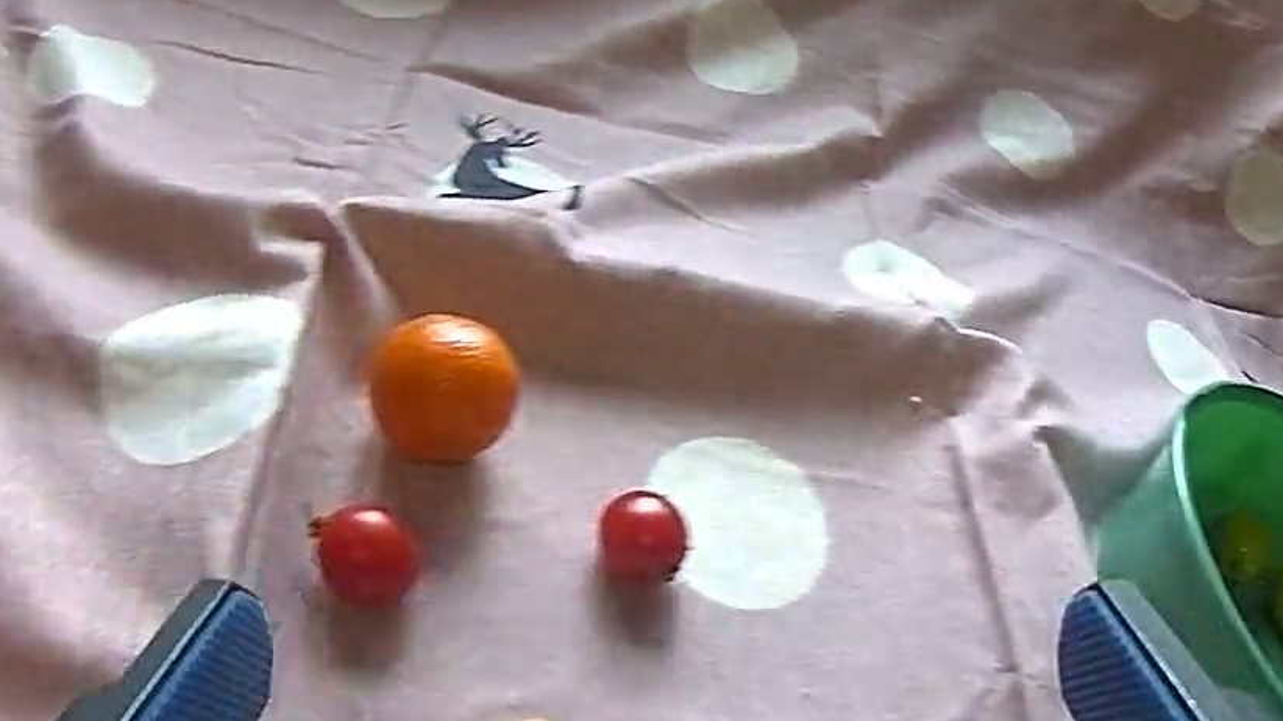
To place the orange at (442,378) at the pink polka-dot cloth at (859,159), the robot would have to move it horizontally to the right in the image.
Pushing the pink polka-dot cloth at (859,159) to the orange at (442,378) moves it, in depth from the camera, closer
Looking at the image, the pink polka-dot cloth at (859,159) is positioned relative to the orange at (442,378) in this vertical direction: up.
